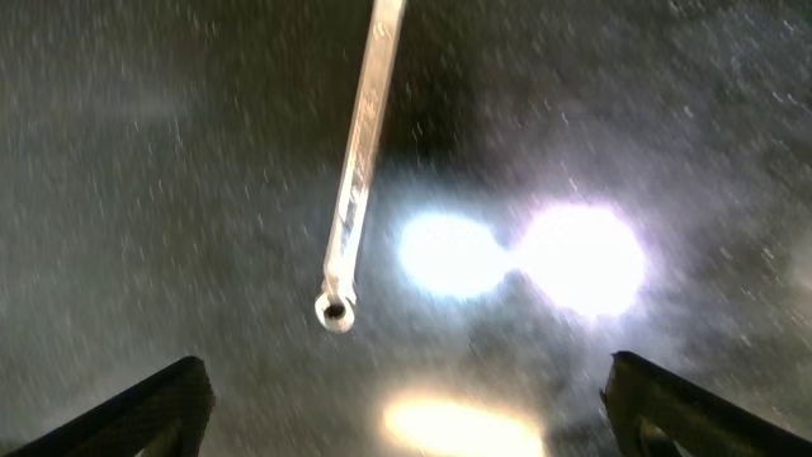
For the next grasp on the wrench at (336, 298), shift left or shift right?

Left

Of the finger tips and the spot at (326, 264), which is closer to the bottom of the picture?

The finger tips

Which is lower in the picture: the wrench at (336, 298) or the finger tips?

The finger tips

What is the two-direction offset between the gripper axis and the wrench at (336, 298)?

Left: 0.036 m; down: 0.046 m

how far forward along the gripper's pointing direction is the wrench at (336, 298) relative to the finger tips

Roughly 0.094 m

